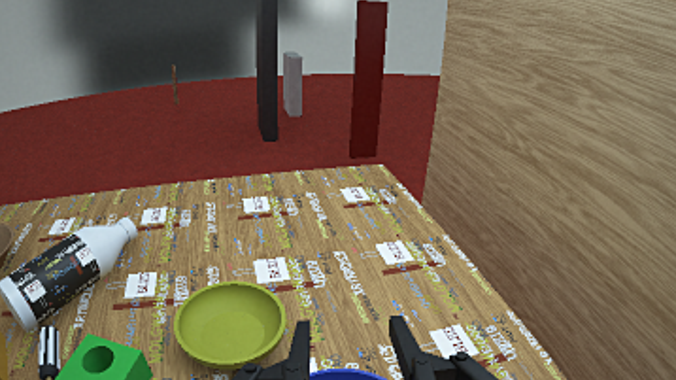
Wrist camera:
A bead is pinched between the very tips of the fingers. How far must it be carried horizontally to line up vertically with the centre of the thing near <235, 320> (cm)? 15 cm
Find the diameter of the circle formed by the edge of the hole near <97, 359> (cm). 3 cm
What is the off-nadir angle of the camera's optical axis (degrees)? 62 deg
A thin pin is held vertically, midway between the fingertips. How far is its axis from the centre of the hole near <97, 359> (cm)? 20 cm
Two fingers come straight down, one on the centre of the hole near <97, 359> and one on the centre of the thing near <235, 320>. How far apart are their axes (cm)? 12 cm
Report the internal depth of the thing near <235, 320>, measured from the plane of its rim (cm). 2 cm
